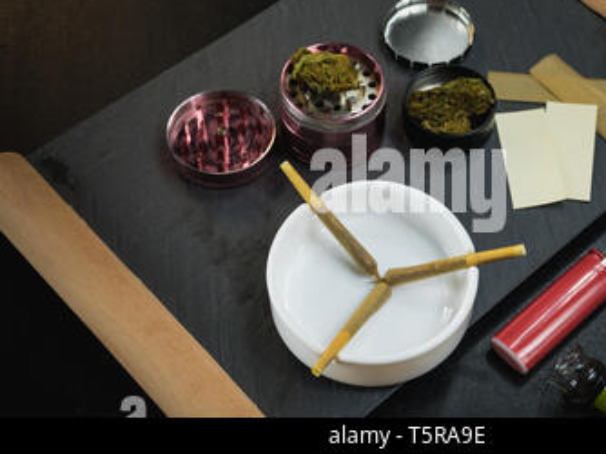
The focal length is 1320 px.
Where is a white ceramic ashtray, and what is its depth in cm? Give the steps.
Location: (342, 286)
Opposite edges: (267, 275), (476, 291)
Size in the image = √((476 − 267)² + (291 − 275)²) = 210 px
Real size ≈ 11.6 cm
Distance from the camera = focal length × real size ÷ size in the image = 1320 × 11.6 ÷ 210 = 72.9 cm
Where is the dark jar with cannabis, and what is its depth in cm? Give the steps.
Location: (449, 108)
Opposite edges: (403, 108), (494, 108)
Size in the image = 494 − 403 = 91 px
Real size ≈ 5.4 cm
Distance from the camera = focal length × real size ÷ size in the image = 1320 × 5.4 ÷ 91 = 78.3 cm
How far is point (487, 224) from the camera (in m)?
0.783
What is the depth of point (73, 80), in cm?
97.9
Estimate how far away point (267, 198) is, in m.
0.781
